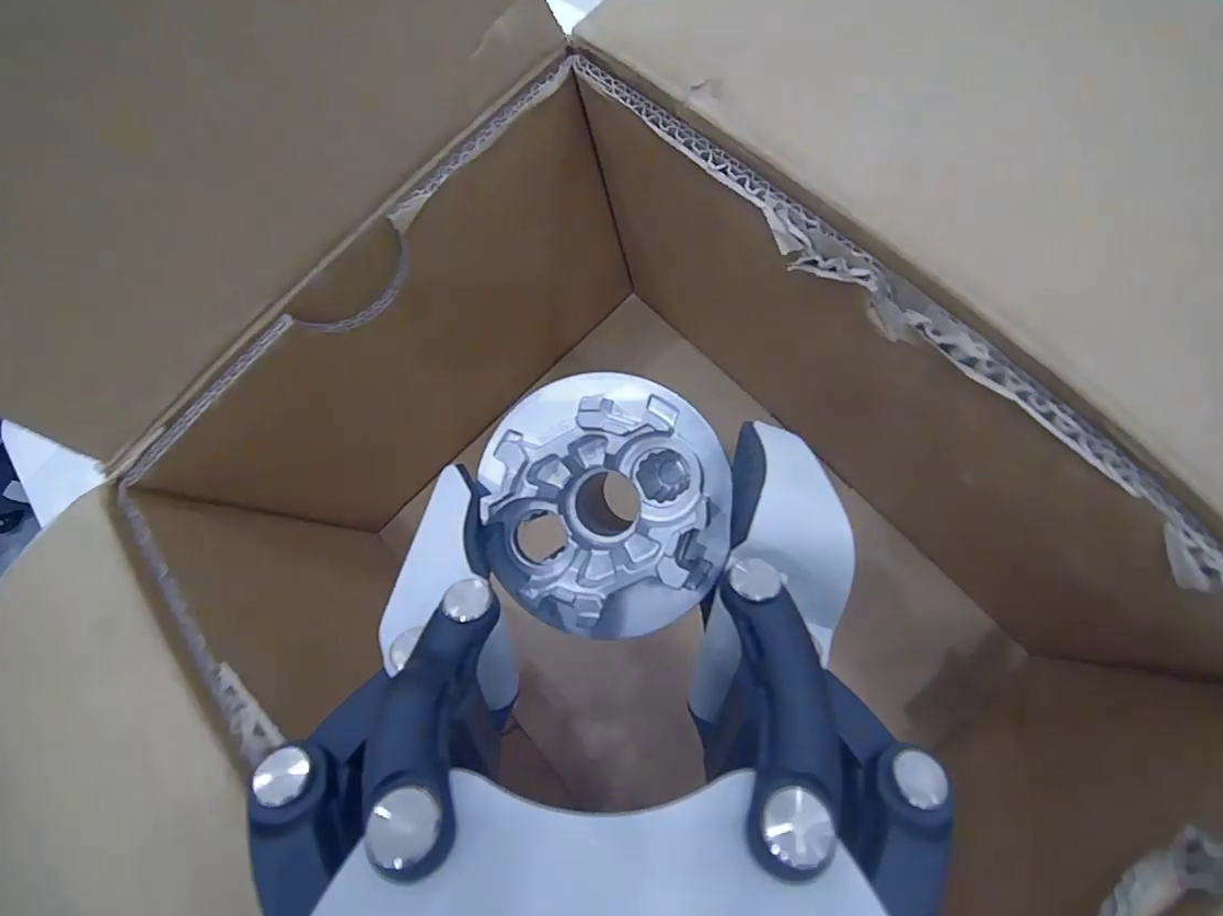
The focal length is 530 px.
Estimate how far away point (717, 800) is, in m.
0.063
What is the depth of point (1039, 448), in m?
0.146
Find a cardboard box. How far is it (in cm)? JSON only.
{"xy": [901, 167], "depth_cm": 15.6}
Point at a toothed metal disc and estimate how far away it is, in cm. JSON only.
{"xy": [638, 557], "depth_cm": 11.8}
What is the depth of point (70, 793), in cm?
15.4
